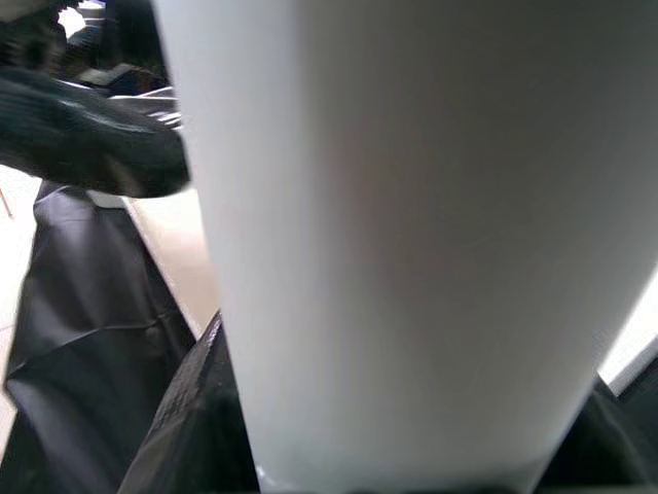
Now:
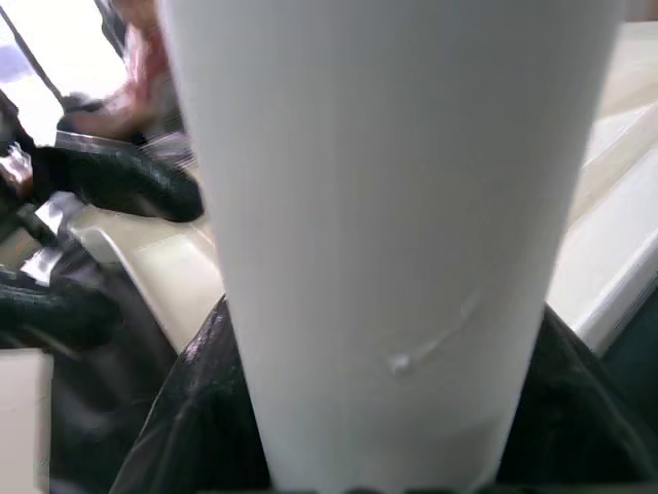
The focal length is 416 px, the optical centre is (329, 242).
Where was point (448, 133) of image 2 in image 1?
out of view
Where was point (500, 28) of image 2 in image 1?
out of view
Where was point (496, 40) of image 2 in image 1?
out of view
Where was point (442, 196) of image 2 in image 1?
out of view
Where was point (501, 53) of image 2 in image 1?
out of view
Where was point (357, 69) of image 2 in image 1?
out of view
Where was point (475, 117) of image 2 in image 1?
out of view
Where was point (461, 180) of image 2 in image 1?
out of view
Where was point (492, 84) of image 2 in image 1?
out of view
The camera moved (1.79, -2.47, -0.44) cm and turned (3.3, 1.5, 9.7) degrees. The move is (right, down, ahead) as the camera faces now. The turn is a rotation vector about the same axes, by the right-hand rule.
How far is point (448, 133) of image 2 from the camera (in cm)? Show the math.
Match in image 1: out of view, so can't triangulate
Depth ≈ 4.4 cm
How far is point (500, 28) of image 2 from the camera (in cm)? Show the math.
Match in image 1: out of view, so can't triangulate
Depth ≈ 4.0 cm
